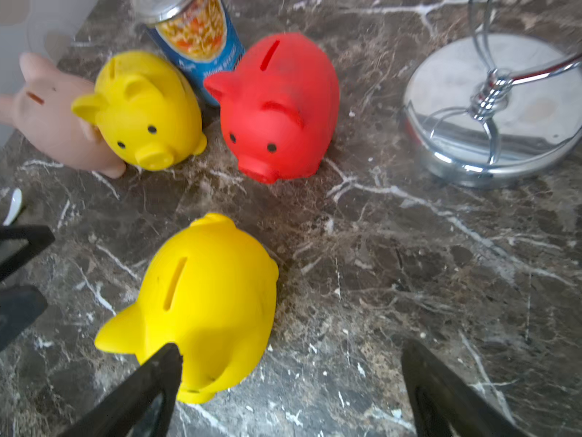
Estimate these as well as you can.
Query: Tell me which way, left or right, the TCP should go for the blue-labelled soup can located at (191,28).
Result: Looks like left.
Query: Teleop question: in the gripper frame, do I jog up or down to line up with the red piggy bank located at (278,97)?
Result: In gripper coordinates, pointing straight at the red piggy bank located at (278,97) requires the gripper to move up.
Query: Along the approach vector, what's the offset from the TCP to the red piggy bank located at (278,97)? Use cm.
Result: Roughly 11.5 cm ahead of the tips.
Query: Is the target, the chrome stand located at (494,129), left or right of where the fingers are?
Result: Looks like right.
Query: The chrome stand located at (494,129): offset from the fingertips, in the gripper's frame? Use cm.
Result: The hand-frame displacement from the fingertips to the chrome stand located at (494,129) is 17.3 cm to the right, 5.7 cm up and 15.8 cm forward.
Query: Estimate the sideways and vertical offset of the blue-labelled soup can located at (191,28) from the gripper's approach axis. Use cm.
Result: It's 9.8 cm to the left and 13.5 cm up.
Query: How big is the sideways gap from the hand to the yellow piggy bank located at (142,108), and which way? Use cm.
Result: Probably 13.9 cm to the left.
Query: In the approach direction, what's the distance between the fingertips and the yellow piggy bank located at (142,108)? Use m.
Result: 0.181 m or so.
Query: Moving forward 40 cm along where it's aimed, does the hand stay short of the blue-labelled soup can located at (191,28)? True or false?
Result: false
